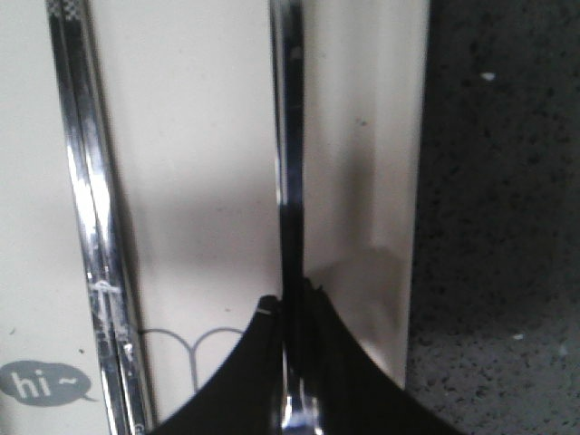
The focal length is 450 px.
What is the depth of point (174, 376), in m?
0.14
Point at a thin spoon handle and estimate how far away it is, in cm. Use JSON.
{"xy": [89, 165], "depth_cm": 12.2}
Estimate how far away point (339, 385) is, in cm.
7.4
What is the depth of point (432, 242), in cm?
12.5
